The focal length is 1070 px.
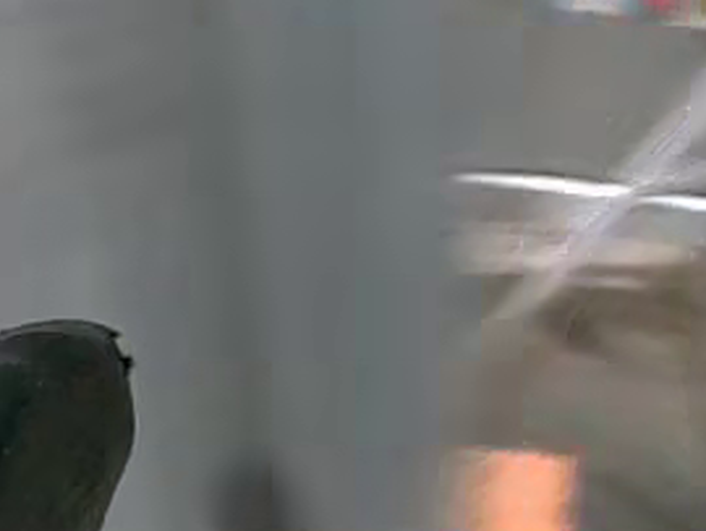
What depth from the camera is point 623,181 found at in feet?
2.683

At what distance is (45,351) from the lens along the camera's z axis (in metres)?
0.088

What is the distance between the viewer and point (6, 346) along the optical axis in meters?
0.087

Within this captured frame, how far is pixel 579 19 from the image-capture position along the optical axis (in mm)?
1035

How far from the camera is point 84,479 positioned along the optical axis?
0.090m
